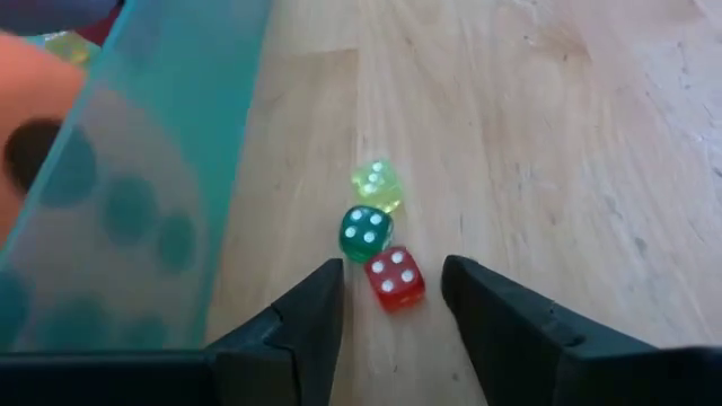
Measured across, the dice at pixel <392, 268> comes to 1.3 centimetres.
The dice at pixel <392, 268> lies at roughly 10.1 centimetres from the camera.
